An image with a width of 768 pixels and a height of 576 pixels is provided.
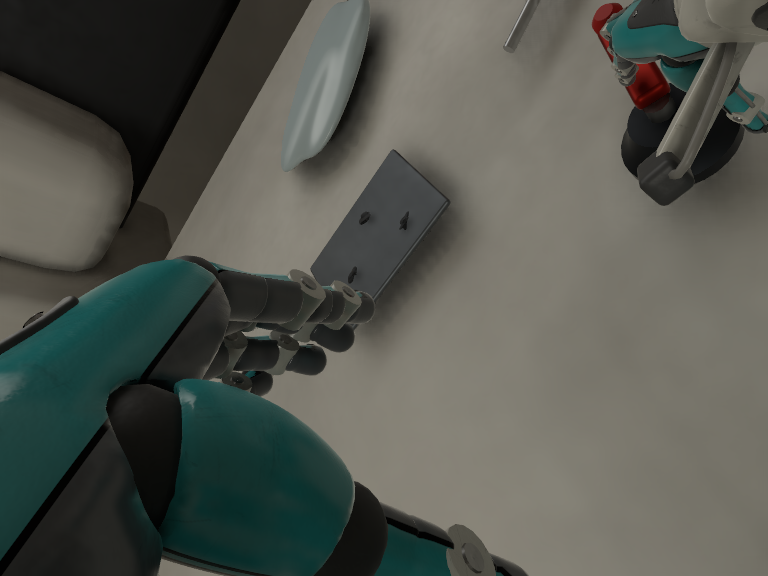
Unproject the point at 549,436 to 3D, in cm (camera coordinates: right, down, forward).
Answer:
(12.4, 11.1, 36.4)

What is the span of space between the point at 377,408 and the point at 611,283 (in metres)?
0.26

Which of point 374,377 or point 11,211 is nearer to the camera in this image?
point 374,377

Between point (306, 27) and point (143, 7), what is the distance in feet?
1.75

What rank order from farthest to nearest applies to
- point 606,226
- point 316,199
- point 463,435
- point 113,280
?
point 316,199 → point 463,435 → point 606,226 → point 113,280

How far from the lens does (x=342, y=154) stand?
69.2cm

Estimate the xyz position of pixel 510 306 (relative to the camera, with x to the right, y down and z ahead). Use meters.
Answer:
(0.109, 0.016, 0.420)

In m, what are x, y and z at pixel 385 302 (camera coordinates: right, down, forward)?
(0.002, 0.016, 0.538)

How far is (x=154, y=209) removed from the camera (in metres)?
1.71

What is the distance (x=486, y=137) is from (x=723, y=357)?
0.978 ft

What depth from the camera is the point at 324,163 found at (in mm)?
722

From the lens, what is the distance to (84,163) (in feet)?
3.57

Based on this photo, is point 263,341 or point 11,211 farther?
point 11,211

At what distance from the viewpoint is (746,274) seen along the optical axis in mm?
303

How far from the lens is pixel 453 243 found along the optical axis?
1.605 ft

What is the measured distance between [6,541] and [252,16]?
8.721ft

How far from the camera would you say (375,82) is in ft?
2.24

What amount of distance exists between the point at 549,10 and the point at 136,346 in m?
0.55

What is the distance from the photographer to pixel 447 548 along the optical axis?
7.5cm

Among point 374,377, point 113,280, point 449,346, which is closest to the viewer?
point 113,280

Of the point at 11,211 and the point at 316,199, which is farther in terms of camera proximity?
the point at 11,211

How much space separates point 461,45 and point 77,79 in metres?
1.08

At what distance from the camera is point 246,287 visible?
0.308ft
